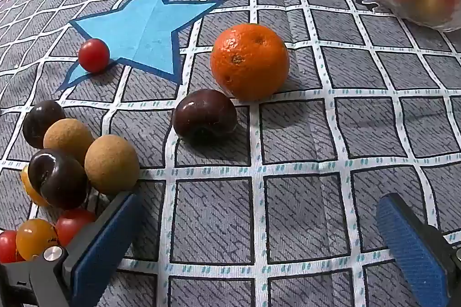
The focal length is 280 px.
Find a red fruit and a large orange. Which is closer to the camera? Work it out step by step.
Red fruit: pixel (94, 56), depth ~ 15.0 cm
Large orange: pixel (249, 57), depth ~ 12.4 cm
Depths: 12.4 < 15.0
Answer: large orange
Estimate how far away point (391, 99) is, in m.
0.145
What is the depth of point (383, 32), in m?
0.183
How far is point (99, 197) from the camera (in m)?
0.111
